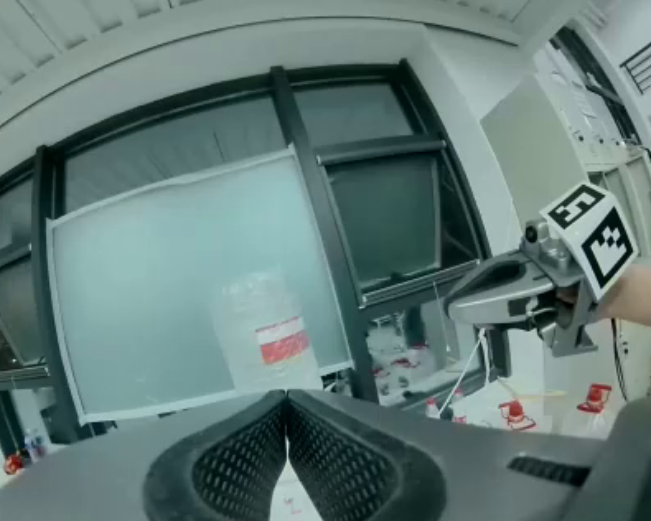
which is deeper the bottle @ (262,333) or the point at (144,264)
The point at (144,264)
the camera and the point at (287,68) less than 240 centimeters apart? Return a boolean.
True
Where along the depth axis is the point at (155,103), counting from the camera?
1.165 meters
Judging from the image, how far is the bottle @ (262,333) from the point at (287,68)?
1.593 meters
